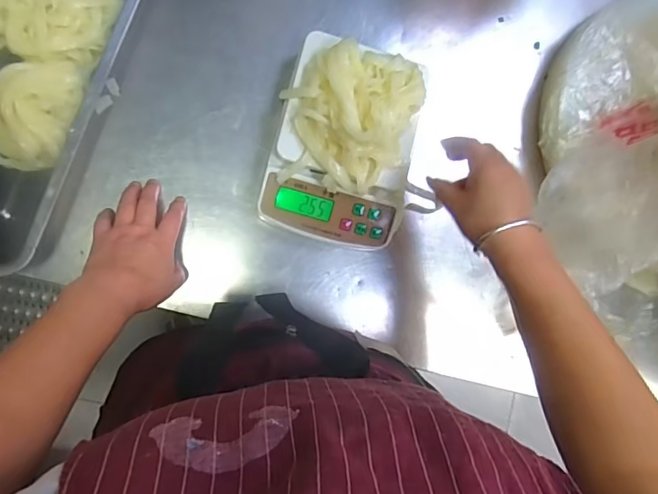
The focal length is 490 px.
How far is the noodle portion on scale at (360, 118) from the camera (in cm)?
51.8
